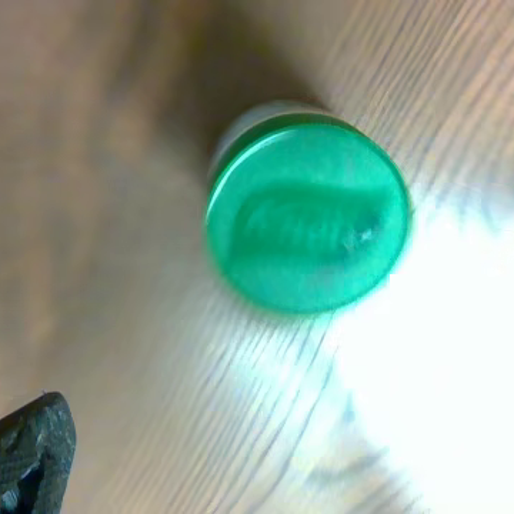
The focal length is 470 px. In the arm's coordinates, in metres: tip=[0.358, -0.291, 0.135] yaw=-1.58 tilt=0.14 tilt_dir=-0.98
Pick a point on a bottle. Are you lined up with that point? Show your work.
Bottle: at (306, 214)
Spot straight below the gripper: (272, 291)
Offset right in the picture ≈ 0.011 m
Offset up in the picture ≈ 0.026 m
Picture right, in the arm's axes = (cos(yaw), sin(yaw)) = (cos(-1.58), sin(-1.58)) = (-0.009, -1.000)
Picture up, in the arm's axes = (-sin(yaw), cos(yaw)) = (1.000, -0.009)
Move = offset right · picture right + offset up · picture up = 0.011 · (-0.009, -1.000) + 0.026 · (1.000, -0.009) = (0.026, -0.011) m
Target = tip + move = (0.358, -0.291) + (0.026, -0.011) = (0.384, -0.302) m
Length of the move = √(0.026² + (-0.011)²) = 0.028 m
Lined up (within 0.02 m)? 0.028 ≥ 0.02, so no
